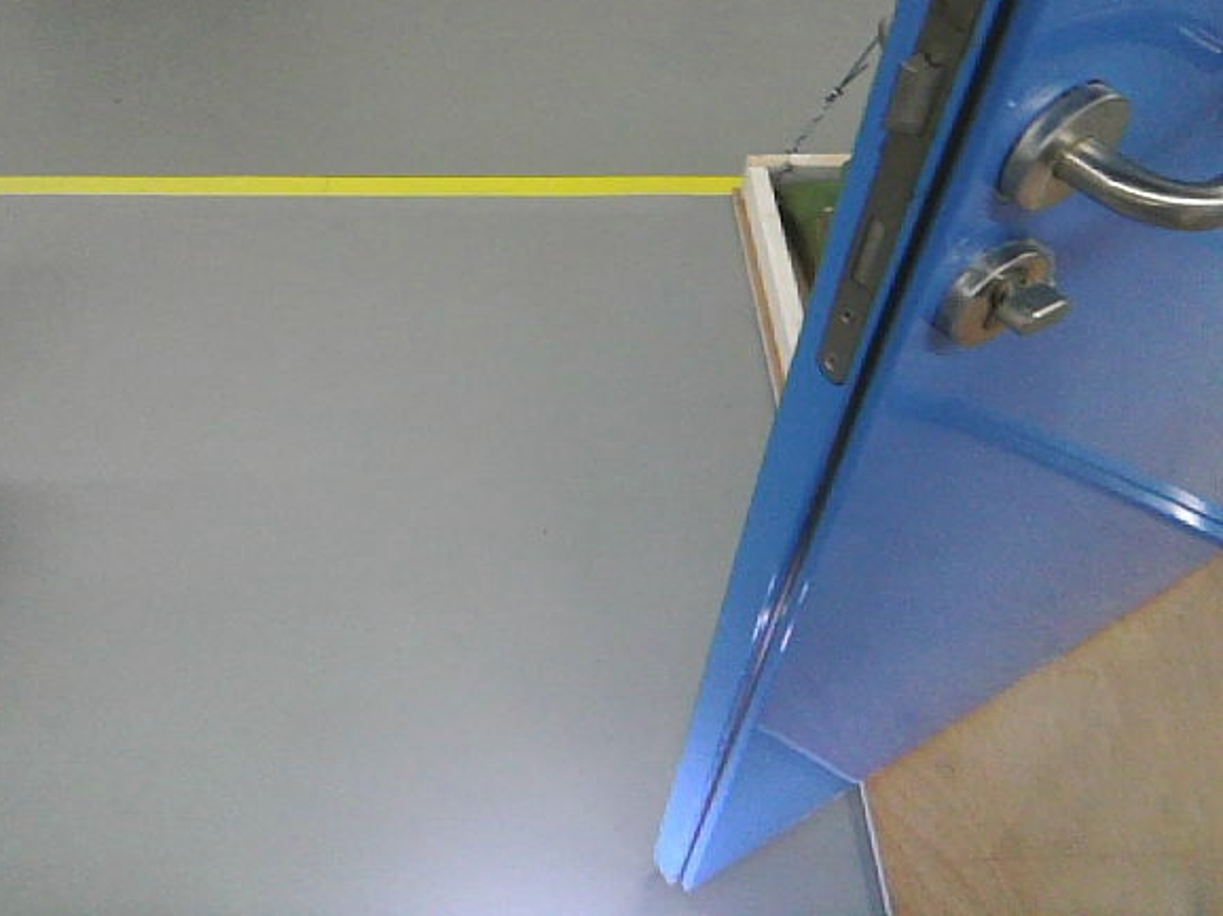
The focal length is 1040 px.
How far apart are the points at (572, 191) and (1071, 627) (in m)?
1.126
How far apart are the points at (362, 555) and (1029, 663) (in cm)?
89.7
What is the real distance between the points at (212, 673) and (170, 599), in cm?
14.7
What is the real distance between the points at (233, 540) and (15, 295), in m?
0.711
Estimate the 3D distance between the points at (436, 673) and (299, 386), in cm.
55.0
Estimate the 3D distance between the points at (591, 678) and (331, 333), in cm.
74.3
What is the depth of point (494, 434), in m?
1.613
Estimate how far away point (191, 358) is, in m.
1.709
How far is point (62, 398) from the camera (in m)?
1.685
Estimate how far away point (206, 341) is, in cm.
174.5
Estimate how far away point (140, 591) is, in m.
1.472
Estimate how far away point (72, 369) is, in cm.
172.0
